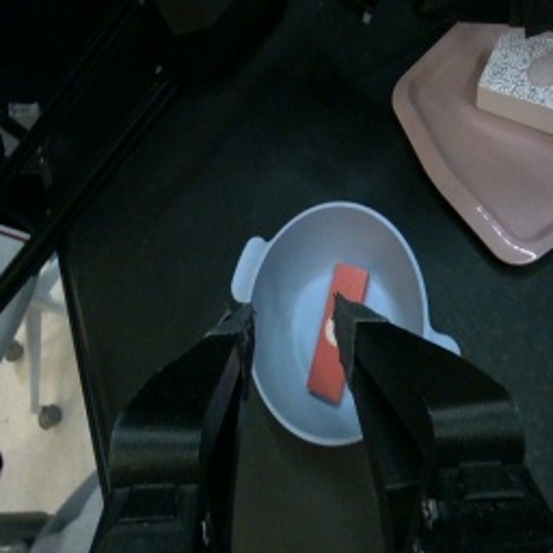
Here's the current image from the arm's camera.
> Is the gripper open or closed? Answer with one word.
Open
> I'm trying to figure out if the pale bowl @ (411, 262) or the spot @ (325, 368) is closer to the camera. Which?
The pale bowl.
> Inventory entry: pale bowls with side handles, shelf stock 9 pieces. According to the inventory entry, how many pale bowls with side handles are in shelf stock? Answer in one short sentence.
The shelf stock is 9 pieces.
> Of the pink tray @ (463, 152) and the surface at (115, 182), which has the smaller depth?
The pink tray @ (463, 152).
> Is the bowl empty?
No, it isn't empty.
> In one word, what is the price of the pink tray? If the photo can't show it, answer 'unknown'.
Unknown
